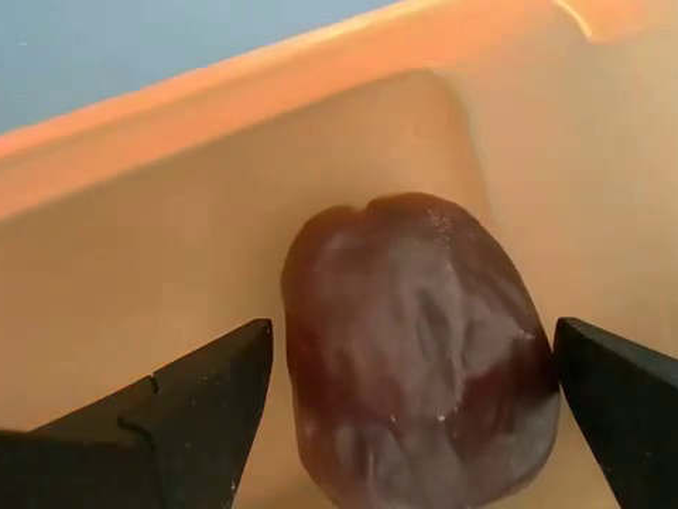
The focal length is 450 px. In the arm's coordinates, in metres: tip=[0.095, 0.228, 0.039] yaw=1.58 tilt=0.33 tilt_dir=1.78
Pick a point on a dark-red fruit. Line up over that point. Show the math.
Dark-red fruit: at (415, 355)
Going straight down, the gripper lands at: (411, 331)
Error right in the image ~ -0.006 m
Error up in the image ~ 0.003 m
Image right, in the arm's axes = (cos(yaw), sin(yaw)) = (cos(1.58), sin(1.58)) = (-0.009, 1.000)
Image up, in the arm's axes = (-sin(yaw), cos(yaw)) = (-1.000, -0.009)
Move = error right * image right + error up * image up = -0.006 * (-0.009, 1.000) + 0.003 * (-1.000, -0.009) = (-0.003, -0.006) m
New position = tip + move = (0.095, 0.228) + (-0.003, -0.006) = (0.092, 0.222) m
Distance to move = sqrt((-0.003)**2 + (-0.006)**2) = 0.007 m
Lined up to begin with (within 0.02 m)? 0.007 < 0.02, so yes
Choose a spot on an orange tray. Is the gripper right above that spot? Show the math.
Orange tray: at (127, 269)
Going straight down, the gripper lands at: (411, 331)
Error right in the image ~ -0.069 m
Error up in the image ~ 0.007 m
Image right, in the arm's axes = (cos(yaw), sin(yaw)) = (cos(1.58), sin(1.58)) = (-0.009, 1.000)
Image up, in the arm's axes = (-sin(yaw), cos(yaw)) = (-1.000, -0.009)
Move = error right * image right + error up * image up = -0.069 * (-0.009, 1.000) + 0.007 * (-1.000, -0.009) = (-0.006, -0.069) m
New position = tip + move = (0.095, 0.228) + (-0.006, -0.069) = (0.089, 0.159) m
Distance to move = sqrt((-0.006)**2 + (-0.069)**2) = 0.069 m
Lined up (within 0.02 m)? 0.069 >= 0.02, so no
